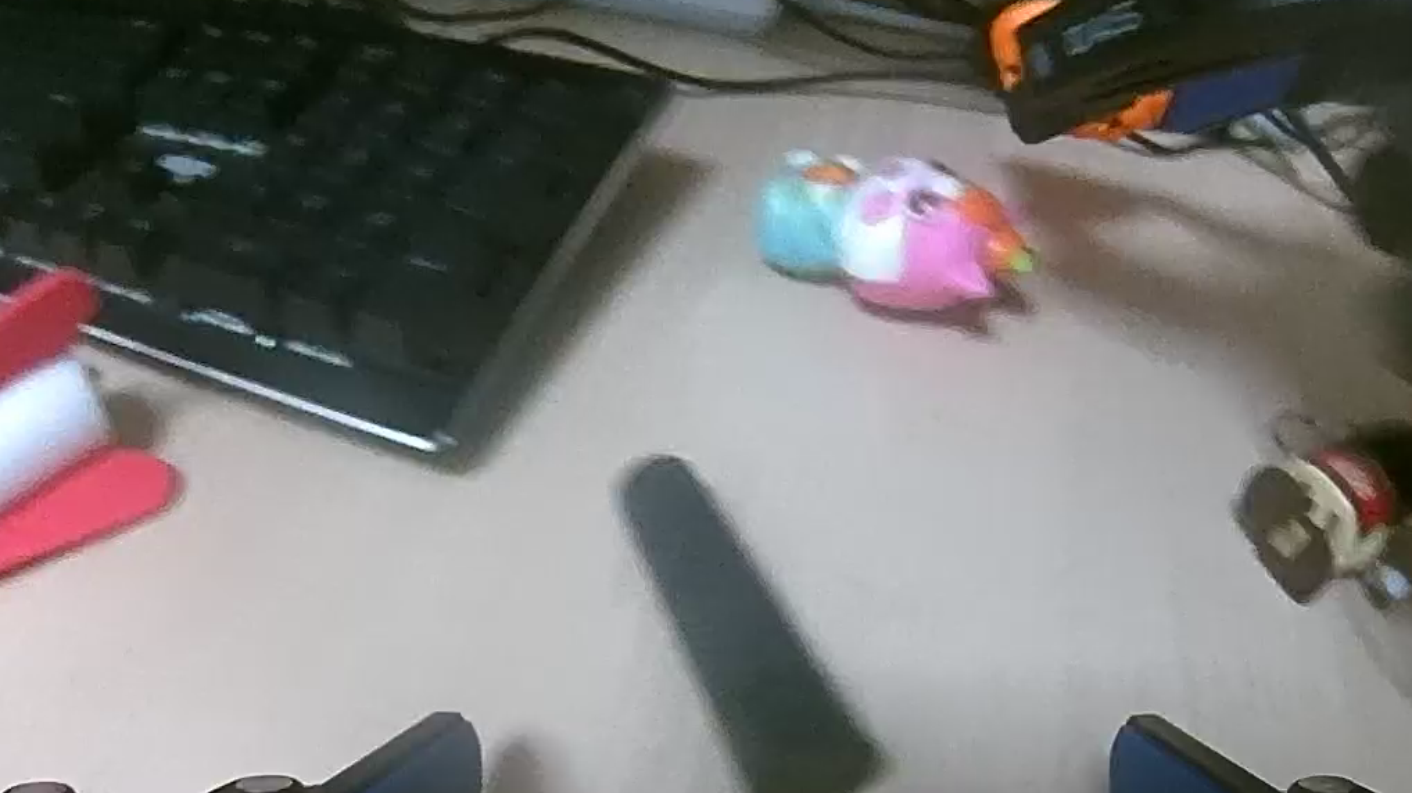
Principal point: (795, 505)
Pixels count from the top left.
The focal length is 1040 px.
Query: Express the location of the small figurine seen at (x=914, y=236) relative to the camera as a 3D vector in mm, with the axes being x right, y down, z forward.
Result: [30, -56, 251]
